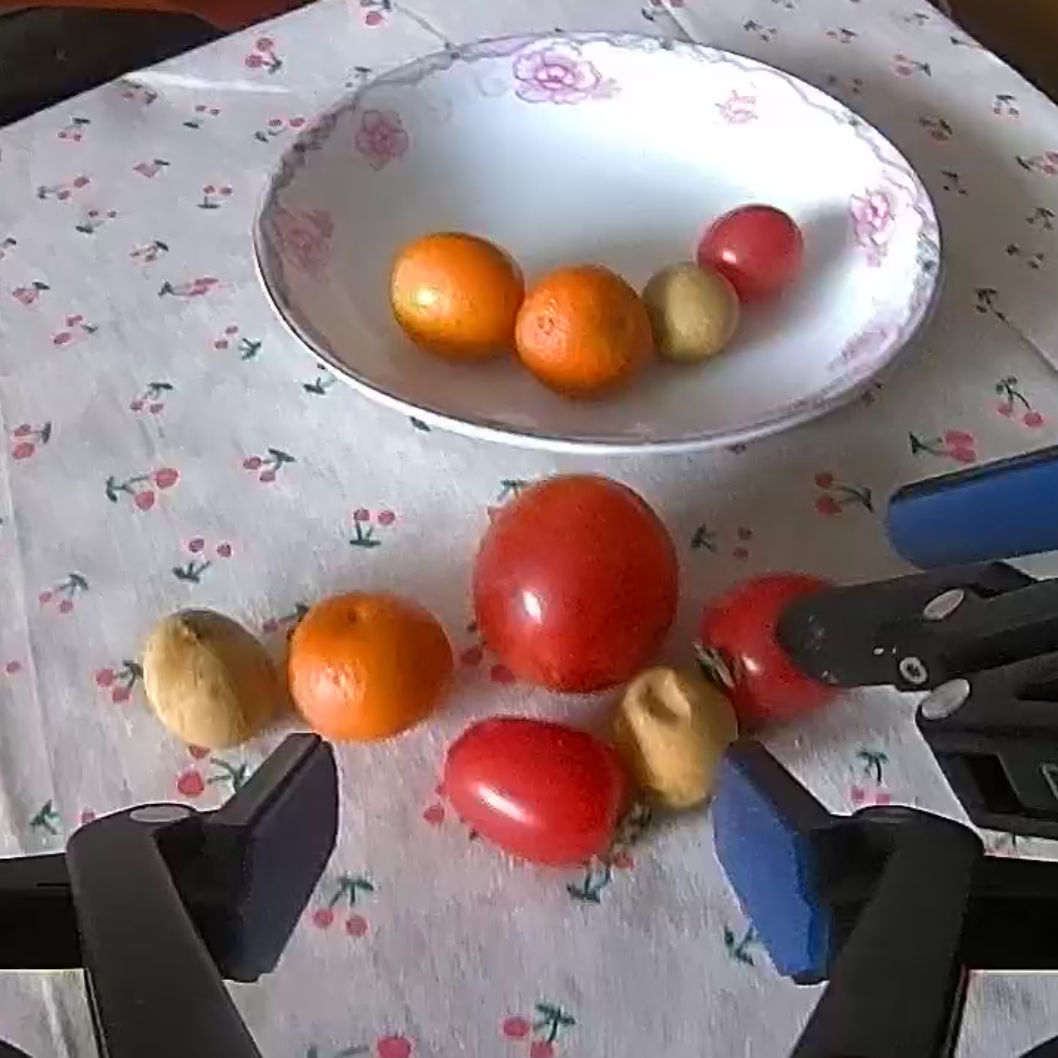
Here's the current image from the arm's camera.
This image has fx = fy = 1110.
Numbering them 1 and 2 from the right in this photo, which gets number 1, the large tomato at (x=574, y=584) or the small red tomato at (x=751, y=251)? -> The small red tomato.
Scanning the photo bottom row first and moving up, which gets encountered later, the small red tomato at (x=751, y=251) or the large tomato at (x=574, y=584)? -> The small red tomato.
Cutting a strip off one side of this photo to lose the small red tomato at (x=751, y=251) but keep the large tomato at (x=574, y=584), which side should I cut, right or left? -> Right.
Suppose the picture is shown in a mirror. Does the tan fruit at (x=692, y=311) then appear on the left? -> Yes.
